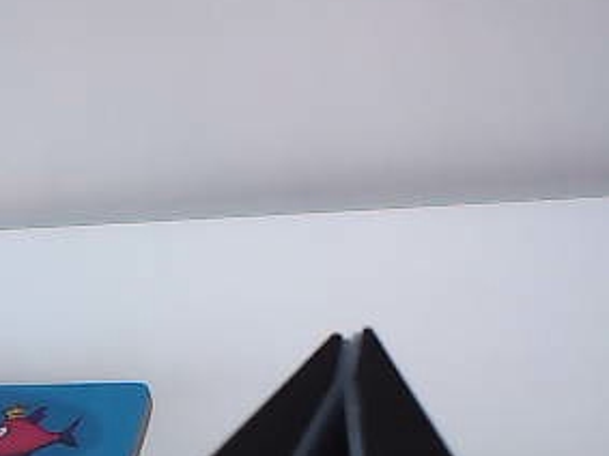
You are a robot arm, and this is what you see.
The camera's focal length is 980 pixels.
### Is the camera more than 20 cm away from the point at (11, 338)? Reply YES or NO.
YES

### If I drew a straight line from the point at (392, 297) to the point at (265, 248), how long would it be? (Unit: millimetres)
100 mm

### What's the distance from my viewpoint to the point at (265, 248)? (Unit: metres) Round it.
0.56 m

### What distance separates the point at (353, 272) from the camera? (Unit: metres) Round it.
0.52 m

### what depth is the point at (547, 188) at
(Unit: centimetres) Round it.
59 cm

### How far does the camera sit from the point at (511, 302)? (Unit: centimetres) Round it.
47 cm

